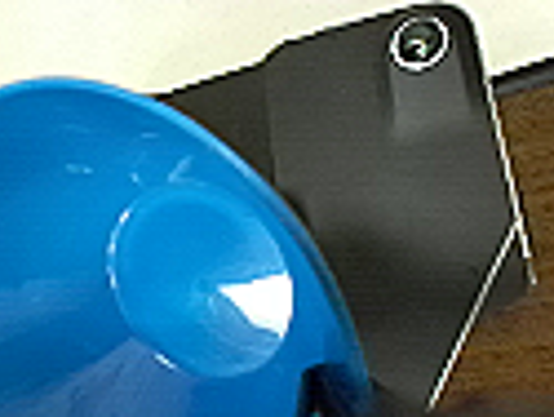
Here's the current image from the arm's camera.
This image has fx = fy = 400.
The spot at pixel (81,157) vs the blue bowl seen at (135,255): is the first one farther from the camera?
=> No
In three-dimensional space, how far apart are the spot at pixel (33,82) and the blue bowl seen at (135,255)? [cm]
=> Around 9.7 cm
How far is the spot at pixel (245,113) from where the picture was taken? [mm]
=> Around 494 mm
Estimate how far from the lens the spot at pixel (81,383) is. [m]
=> Around 0.180 m
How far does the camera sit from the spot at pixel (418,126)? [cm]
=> Around 39.6 cm
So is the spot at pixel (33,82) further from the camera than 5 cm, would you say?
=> Yes
